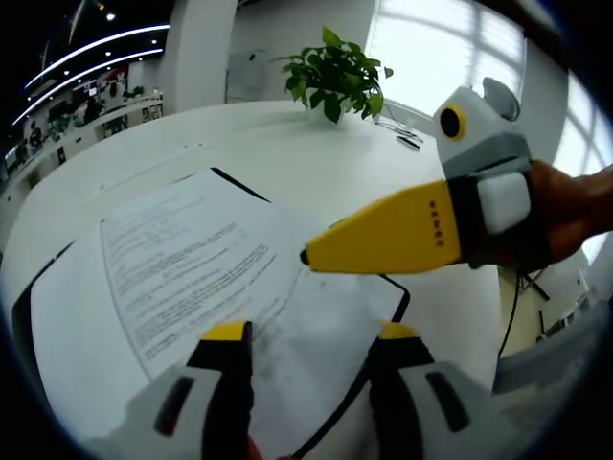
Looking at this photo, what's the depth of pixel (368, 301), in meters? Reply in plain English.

Pixel (368, 301) has a depth from the camera of 0.147 meters.

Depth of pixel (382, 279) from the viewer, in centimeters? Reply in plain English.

Relative to the camera, pixel (382, 279) sits at a depth of 16.8 centimeters.

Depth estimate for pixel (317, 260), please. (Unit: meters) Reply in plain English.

The estimated depth of pixel (317, 260) from the camera is 0.090 meters.

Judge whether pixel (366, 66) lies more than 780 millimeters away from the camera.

No

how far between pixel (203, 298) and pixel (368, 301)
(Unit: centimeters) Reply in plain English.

Measured point to point, pixel (203, 298) and pixel (368, 301) are 12.5 centimeters apart.

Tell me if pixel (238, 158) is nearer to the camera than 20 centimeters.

No

